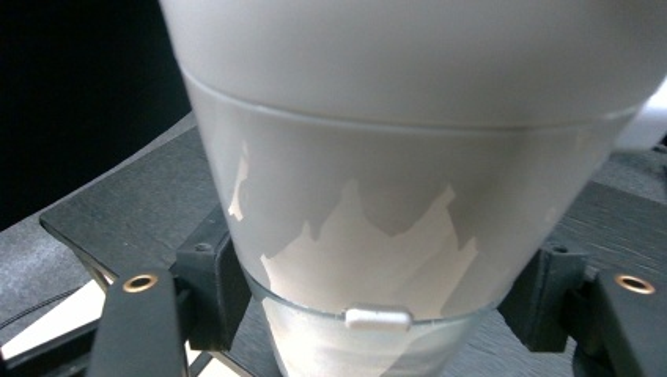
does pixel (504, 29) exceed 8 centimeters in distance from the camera no
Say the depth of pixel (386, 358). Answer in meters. 0.072 meters
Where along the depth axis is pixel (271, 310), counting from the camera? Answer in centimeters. 7.5 centimeters
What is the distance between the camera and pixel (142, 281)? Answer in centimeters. 6.8 centimeters
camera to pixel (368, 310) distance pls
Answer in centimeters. 6.2 centimeters
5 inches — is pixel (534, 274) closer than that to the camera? yes
